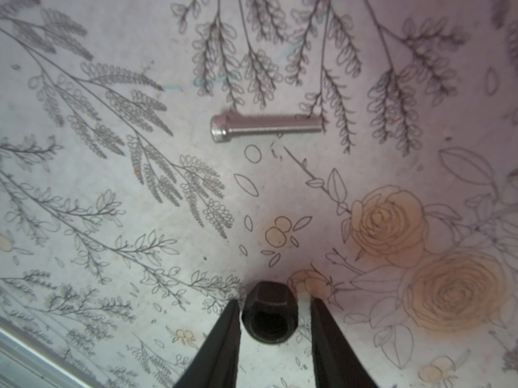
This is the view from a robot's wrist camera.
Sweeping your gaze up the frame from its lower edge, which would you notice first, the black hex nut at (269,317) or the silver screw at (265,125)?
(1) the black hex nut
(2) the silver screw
(1)

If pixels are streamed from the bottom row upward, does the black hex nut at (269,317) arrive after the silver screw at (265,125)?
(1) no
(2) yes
(1)

